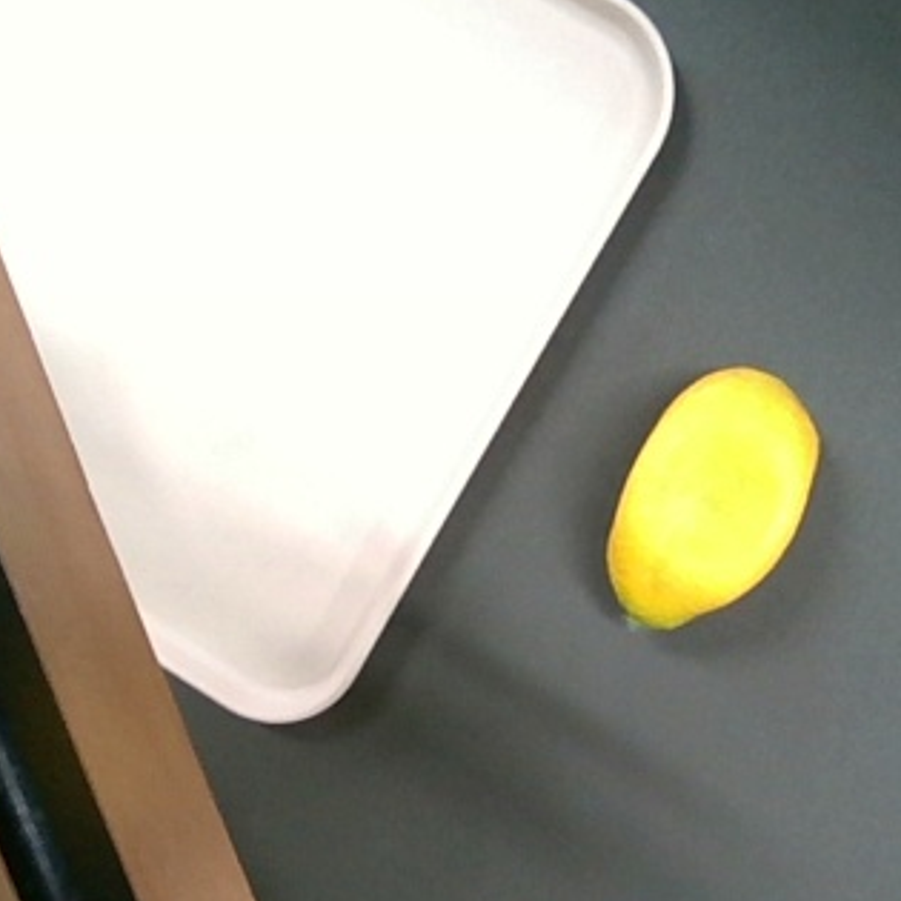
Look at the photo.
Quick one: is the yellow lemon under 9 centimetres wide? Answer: yes
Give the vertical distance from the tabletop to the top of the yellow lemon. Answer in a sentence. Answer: The top of the yellow lemon is 3.9 centimetres above the tabletop.
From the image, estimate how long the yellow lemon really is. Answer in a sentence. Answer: The estimated length of the yellow lemon is 8.5 centimetres.
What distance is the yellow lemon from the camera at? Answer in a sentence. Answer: Seen from the camera, the yellow lemon lies at a depth of 33.3 centimetres.
